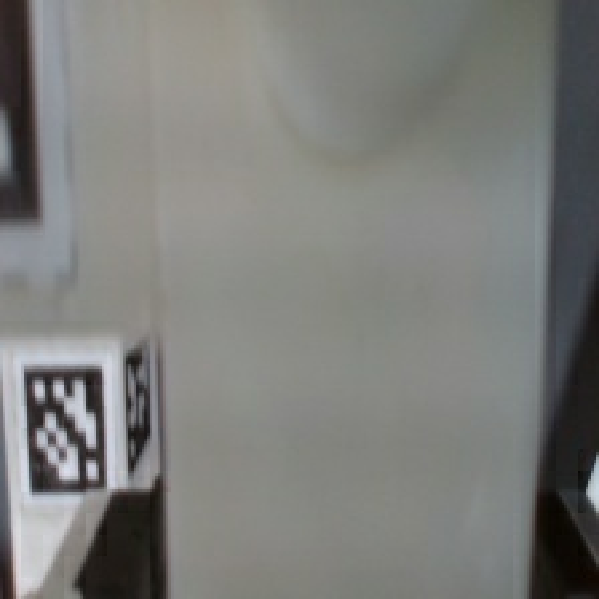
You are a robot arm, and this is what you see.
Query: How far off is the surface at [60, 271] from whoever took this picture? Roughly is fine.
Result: approximately 153 mm
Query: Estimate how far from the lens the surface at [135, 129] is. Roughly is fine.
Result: approximately 137 mm
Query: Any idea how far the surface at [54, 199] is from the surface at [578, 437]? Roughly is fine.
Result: approximately 197 mm
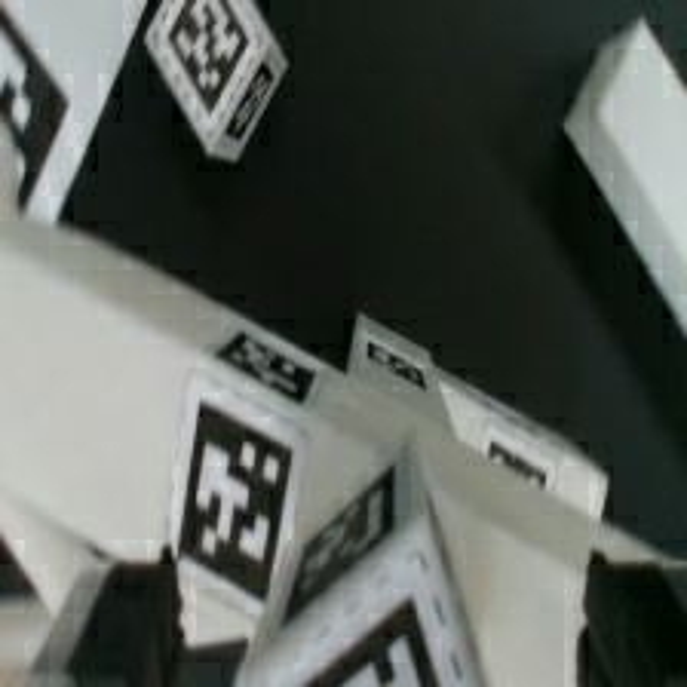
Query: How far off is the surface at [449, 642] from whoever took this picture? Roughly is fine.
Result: approximately 65 mm
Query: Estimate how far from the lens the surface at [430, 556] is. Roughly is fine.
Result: approximately 65 mm
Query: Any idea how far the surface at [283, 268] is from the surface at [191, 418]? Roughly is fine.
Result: approximately 101 mm
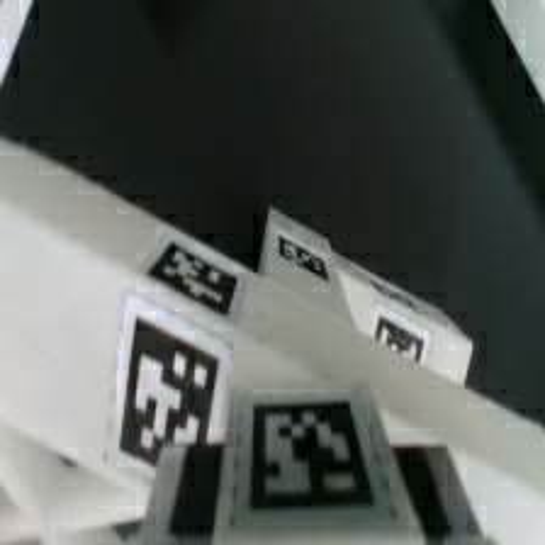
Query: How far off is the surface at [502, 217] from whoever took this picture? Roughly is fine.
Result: approximately 183 mm
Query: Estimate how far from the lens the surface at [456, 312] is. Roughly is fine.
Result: approximately 190 mm
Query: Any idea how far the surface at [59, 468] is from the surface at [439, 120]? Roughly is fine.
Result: approximately 170 mm
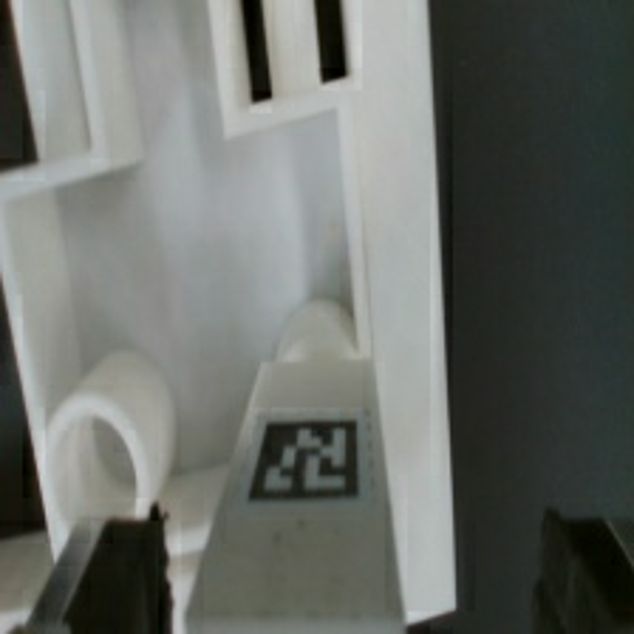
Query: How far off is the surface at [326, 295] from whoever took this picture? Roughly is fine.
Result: approximately 159 mm
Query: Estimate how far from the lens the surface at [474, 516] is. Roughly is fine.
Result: approximately 171 mm
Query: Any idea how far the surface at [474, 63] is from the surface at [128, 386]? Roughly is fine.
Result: approximately 129 mm
